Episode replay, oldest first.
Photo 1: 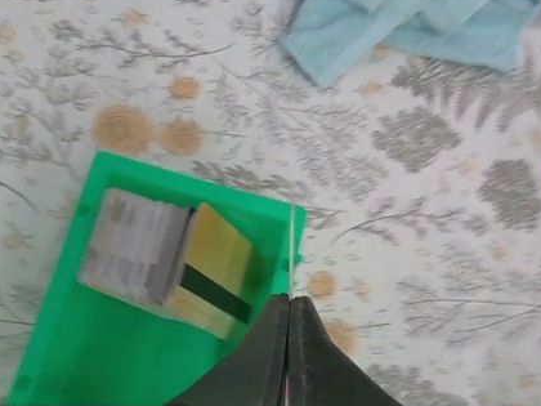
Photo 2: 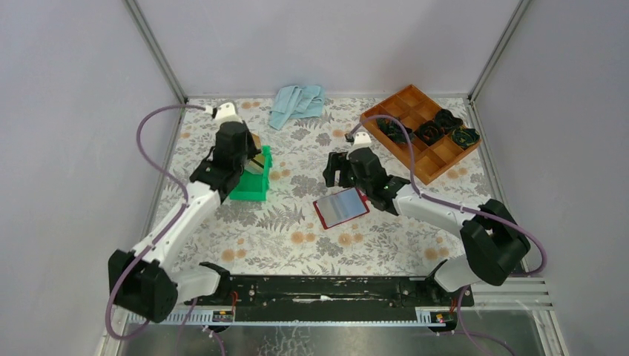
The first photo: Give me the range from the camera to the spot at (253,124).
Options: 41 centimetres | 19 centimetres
41 centimetres
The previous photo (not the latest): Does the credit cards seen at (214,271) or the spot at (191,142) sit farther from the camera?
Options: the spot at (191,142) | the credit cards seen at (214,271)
the spot at (191,142)
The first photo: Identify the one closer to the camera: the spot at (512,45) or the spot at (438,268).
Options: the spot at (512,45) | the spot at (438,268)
the spot at (438,268)
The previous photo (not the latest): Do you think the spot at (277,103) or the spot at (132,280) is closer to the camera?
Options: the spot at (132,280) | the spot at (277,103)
the spot at (132,280)
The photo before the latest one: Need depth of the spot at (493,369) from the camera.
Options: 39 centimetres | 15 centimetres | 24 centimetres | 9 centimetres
39 centimetres
